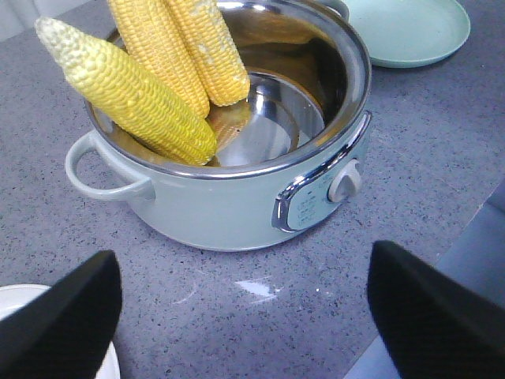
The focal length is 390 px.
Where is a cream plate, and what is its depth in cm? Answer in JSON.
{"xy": [14, 296], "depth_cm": 33.2}
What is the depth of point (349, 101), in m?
0.306
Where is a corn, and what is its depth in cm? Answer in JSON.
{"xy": [116, 83], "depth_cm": 26.0}
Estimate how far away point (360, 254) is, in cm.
36.8
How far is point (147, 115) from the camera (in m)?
0.285
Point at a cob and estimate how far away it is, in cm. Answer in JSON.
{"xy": [147, 31], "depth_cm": 33.3}
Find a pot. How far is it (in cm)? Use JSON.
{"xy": [288, 170], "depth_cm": 27.1}
